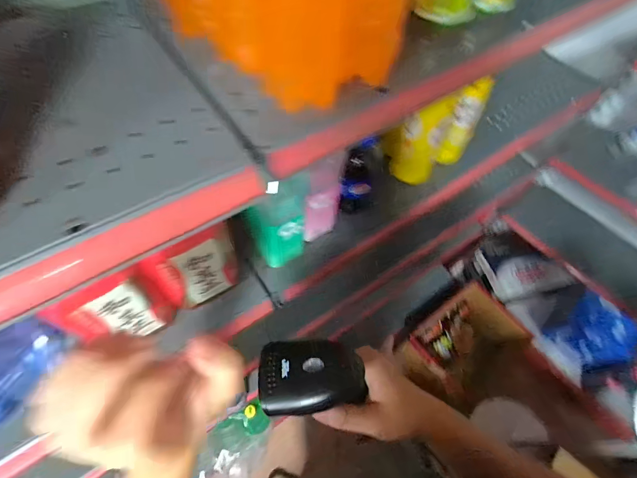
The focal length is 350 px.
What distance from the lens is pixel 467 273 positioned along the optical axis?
1604mm

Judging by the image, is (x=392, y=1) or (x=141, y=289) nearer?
(x=392, y=1)

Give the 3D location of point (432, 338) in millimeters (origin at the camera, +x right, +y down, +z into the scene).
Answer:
(461, 404, 1467)

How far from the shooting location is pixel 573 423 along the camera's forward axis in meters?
1.47

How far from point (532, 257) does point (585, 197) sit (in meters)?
0.35

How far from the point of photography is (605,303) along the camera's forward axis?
128.0 cm

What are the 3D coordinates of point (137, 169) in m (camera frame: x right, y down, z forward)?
(-0.127, -0.049, 0.242)

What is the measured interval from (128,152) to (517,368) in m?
1.81

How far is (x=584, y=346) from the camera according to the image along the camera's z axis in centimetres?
139.6

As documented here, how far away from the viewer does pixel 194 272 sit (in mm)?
385

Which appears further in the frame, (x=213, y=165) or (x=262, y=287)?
(x=262, y=287)

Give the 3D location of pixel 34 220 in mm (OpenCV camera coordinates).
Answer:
(-180, -12, 219)

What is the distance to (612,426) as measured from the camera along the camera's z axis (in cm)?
138.5

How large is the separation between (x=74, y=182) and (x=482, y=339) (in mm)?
1701

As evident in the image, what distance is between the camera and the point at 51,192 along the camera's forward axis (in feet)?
0.74

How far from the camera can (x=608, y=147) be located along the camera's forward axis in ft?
4.09

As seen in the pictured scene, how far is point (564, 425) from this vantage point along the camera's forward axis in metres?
1.49

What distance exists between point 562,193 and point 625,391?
78.3 cm

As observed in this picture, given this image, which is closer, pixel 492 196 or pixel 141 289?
pixel 141 289

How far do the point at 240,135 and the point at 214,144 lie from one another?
0.070 ft

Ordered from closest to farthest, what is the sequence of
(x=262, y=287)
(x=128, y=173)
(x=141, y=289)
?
(x=128, y=173) < (x=141, y=289) < (x=262, y=287)

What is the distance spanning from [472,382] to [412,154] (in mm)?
1514

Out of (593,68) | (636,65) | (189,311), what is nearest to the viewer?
(189,311)
